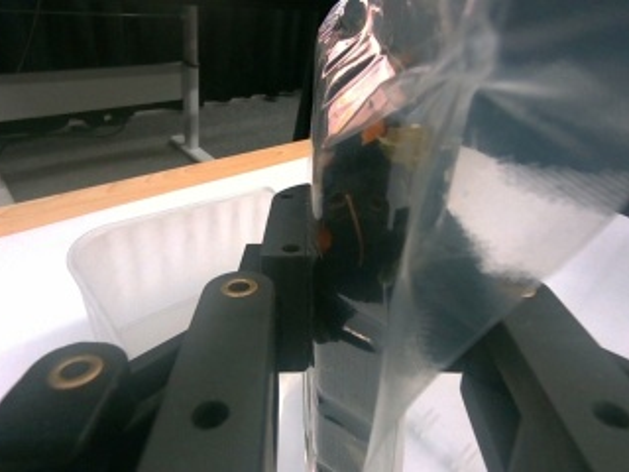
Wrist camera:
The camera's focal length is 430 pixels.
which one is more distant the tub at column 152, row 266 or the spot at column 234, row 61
the spot at column 234, row 61
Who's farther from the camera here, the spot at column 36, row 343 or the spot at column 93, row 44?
the spot at column 93, row 44
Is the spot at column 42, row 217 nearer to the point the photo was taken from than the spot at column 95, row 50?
yes
